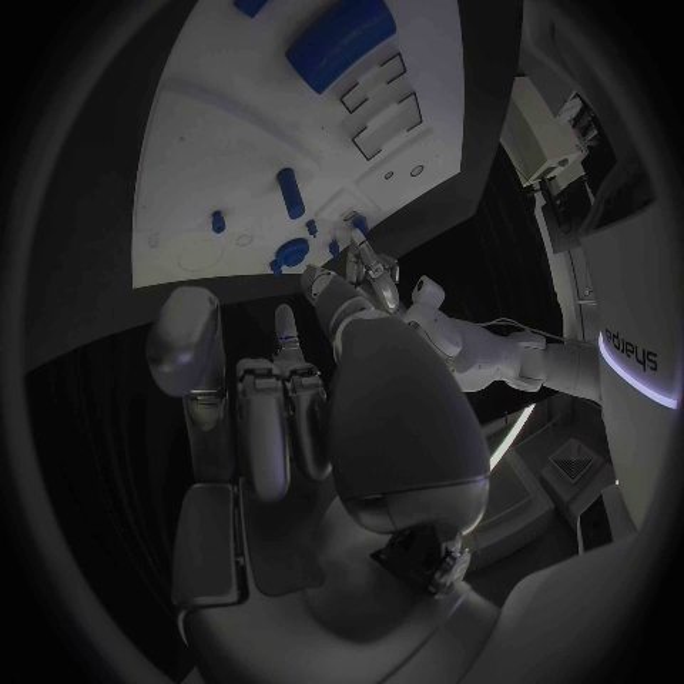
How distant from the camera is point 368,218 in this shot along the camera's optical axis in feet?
1.074

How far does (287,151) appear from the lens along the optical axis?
129 mm

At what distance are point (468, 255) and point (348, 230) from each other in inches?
49.91

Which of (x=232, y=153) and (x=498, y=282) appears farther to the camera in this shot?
(x=498, y=282)

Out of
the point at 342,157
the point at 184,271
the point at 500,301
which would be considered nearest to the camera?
the point at 342,157

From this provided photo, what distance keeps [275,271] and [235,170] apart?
21.1 cm

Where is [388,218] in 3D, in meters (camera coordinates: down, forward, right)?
(-0.210, 0.369, 0.108)

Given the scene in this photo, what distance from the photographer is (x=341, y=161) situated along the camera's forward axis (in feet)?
0.589

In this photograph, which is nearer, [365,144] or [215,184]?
[215,184]

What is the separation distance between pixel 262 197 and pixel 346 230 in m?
0.206

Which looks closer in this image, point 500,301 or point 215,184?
point 215,184

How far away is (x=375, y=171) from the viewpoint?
20.9cm

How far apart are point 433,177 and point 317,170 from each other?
0.227 metres

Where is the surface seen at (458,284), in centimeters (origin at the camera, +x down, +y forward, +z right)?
(-32.3, 117.5, 85.2)

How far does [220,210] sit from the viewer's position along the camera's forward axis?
14.8 cm

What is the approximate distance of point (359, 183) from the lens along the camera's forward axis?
224 mm

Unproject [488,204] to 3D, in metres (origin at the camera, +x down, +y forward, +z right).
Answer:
(-0.805, 1.009, 1.104)

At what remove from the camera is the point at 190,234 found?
0.530 ft

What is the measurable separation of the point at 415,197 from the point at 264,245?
28.6 cm

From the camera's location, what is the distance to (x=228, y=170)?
0.116 meters

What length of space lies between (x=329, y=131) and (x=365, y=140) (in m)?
0.034

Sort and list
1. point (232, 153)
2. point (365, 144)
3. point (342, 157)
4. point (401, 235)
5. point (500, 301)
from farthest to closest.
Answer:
point (500, 301)
point (401, 235)
point (342, 157)
point (365, 144)
point (232, 153)

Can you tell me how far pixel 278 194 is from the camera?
173 millimetres
